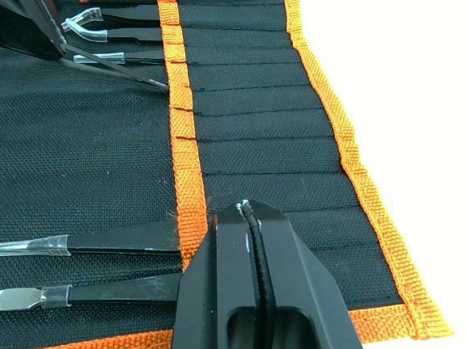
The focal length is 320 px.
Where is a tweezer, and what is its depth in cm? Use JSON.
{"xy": [141, 35], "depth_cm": 16.5}
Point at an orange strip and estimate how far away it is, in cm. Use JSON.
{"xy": [425, 317], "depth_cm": 9.6}
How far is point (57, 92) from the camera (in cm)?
13.9
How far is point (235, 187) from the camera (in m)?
0.120
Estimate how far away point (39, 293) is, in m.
0.094
